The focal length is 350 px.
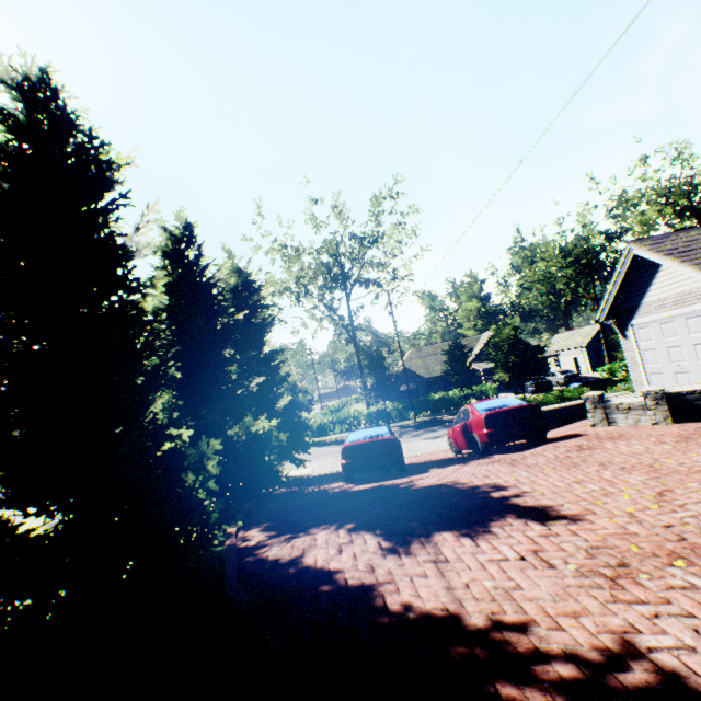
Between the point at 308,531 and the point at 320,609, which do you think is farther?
the point at 308,531

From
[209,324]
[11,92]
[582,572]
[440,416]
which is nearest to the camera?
[582,572]

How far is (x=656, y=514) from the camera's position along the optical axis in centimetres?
453

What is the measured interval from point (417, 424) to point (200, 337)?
855 inches

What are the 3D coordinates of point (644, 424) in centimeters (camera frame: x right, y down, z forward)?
(737, 185, 879)

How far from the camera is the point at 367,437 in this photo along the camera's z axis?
430 inches

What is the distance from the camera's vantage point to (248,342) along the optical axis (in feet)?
57.0

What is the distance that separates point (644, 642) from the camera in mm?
2723

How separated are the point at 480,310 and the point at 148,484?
78120 mm

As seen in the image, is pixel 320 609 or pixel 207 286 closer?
pixel 320 609

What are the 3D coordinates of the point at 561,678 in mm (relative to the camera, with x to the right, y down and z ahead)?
(1546, 2406, 2570)

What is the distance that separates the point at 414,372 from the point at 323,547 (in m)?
37.9

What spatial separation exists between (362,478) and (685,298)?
12286mm

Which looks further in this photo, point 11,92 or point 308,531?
point 11,92

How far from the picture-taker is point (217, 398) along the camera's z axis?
11.9 meters

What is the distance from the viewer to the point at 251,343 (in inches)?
689

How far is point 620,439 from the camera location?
8023mm

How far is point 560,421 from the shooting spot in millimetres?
14570

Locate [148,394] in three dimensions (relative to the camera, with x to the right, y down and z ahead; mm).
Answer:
(-3968, 871, 6883)

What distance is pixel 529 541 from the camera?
14.8 ft

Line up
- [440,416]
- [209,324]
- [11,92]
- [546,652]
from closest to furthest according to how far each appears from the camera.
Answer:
[546,652] < [11,92] < [209,324] < [440,416]

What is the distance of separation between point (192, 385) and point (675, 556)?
11150 mm

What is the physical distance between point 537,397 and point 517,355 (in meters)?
3.53
